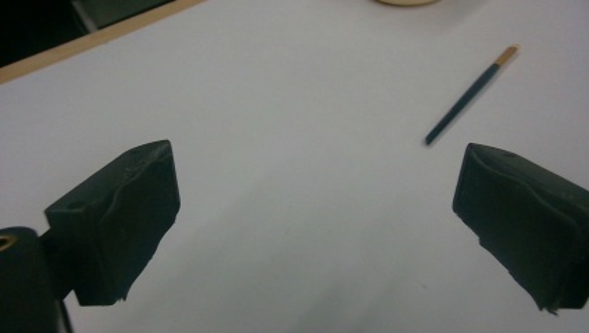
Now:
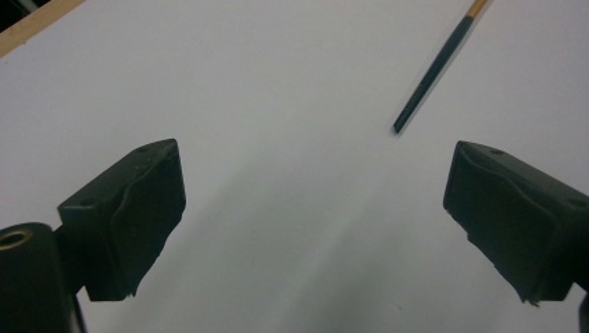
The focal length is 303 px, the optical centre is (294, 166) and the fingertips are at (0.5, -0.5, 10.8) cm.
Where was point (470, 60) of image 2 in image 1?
[497, 96]
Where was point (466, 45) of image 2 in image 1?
[493, 85]
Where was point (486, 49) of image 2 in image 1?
[512, 89]
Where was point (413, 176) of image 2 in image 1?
[441, 181]
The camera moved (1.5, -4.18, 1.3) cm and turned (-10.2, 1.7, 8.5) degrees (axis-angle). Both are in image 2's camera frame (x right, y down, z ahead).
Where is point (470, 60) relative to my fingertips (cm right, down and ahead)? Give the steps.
Same point in image 1: (497, 96)
Lens distortion: small
With the camera's turn undone = (497, 96) rotated by (10.2, -1.7, -8.5) degrees = (480, 7)
Shift in y = 7 - 60 = -53 px
Pixels from centre = 7 - 166 = -159 px
Depth = (focal length * move down - pixels from centre * move ahead) / shift = (303 * (-4.18) - (-159) * 1.3) / (-53) = (-1266.54 - (-206.7)) / (-53) = -1059.84 / (-53) = 20.0 cm
Right of the camera = (x - centre x) * depth / focal length = (470 - 294) * 20.0 / 303 = 11.6 cm
Down from the camera = (y - centre y) * depth / focal length = (60 - 166) * 20.0 / 303 = -7.0 cm
Offset = (right, down, depth) - fingertips = (11.6, -7.0, 20.0) - (0.5, -0.5, 10.8) = (11.1, -6.5, 9.2) cm
If I closed now, would that point be between the fingertips? no
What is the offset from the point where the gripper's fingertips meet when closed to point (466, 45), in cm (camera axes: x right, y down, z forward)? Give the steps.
Same point in image 1: (493, 85)
Lens distortion: small
With the camera's turn undone = (493, 85) rotated by (10.2, -1.7, -8.5) degrees = (476, -4)
Shift in y = -4 - 45 = -49 px
Pixels from centre = -4 - 166 = -170 px
Depth = (focal length * move down - pixels from centre * move ahead) / shift = (303 * (-4.18) - (-170) * 1.3) / (-49) = (-1266.54 - (-221)) / (-49) = -1045.54 / (-49) = 21.3 cm
Right of the camera ~ 12.2 cm
Down from the camera ~ -8.7 cm
Offset = (right, down, depth) - fingertips = (12.2, -8.7, 21.3) - (0.5, -0.5, 10.8) = (11.7, -8.2, 10.5) cm
If I closed now, would that point be between the fingertips? no
